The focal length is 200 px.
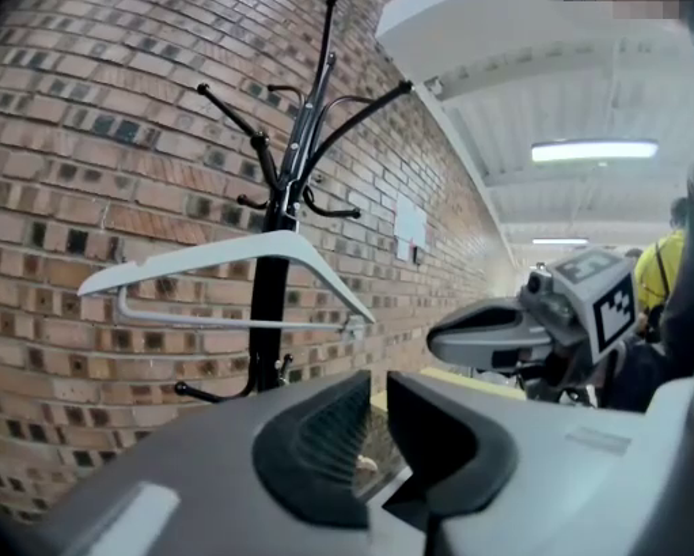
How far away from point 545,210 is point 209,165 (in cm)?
434.3

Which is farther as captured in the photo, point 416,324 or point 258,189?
point 416,324

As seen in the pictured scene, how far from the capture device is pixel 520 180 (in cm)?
189.5

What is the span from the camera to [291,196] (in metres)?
0.30

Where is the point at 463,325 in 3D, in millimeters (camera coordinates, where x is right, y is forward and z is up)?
(118, 185, -50)

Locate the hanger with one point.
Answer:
(241, 257)

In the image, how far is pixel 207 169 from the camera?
0.40 meters

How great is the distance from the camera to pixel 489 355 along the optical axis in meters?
0.13

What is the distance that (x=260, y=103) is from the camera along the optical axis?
17.78 inches

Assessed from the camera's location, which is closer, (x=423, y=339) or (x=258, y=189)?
(x=258, y=189)

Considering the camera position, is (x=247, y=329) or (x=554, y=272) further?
(x=247, y=329)

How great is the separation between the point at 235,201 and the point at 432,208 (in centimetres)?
105.5

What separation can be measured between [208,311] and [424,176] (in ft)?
3.88

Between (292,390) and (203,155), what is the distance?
0.55 metres

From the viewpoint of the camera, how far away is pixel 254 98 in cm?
43.8

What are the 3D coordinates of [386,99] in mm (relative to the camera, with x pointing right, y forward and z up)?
(46, 224, 246)

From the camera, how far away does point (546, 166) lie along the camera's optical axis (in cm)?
161.5

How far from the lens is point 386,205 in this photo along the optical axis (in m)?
0.83
